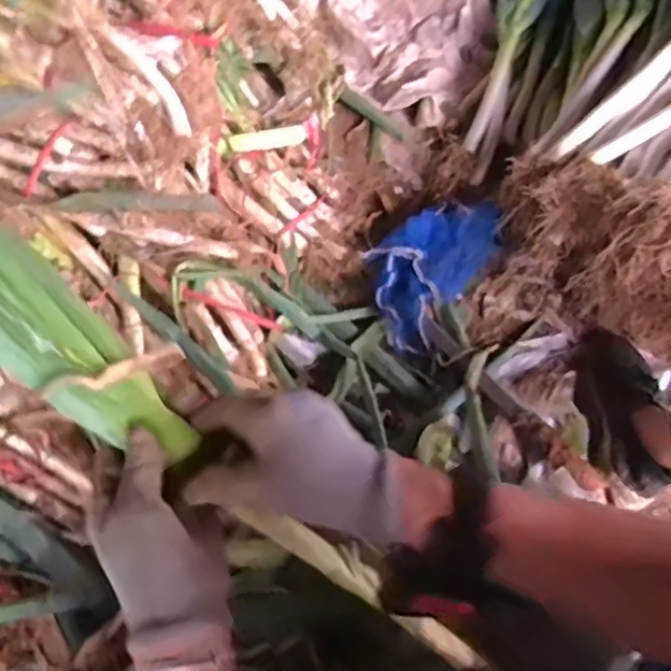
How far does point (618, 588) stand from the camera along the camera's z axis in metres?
0.329

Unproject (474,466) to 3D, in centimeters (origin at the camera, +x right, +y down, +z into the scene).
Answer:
(17.0, 15.7, 78.3)

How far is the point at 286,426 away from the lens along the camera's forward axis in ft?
1.201

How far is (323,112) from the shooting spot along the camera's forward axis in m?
0.994

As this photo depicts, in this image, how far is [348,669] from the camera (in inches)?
25.40

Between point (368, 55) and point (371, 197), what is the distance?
38.1 centimetres

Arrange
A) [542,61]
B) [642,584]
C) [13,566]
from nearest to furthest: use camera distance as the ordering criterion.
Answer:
1. [642,584]
2. [13,566]
3. [542,61]

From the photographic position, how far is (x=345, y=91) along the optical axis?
1.164m

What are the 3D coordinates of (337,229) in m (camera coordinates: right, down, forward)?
(0.001, -0.175, 0.993)

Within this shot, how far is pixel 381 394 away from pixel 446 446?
0.125 metres

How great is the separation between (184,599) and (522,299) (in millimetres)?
772

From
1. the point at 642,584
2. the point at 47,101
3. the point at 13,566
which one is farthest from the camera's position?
the point at 47,101

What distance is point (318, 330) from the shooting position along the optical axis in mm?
896

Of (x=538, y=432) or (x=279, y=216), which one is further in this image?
(x=279, y=216)

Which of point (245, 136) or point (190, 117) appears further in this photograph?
point (245, 136)

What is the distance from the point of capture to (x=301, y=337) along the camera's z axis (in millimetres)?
878

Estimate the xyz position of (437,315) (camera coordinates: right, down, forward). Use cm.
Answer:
(15.2, -3.4, 94.5)

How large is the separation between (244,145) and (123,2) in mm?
260

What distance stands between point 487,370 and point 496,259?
0.209 meters

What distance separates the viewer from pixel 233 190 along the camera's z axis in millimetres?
930

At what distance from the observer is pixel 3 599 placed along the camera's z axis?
0.699 m

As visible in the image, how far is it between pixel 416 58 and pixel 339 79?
18.1 centimetres

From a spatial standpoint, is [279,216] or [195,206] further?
[279,216]
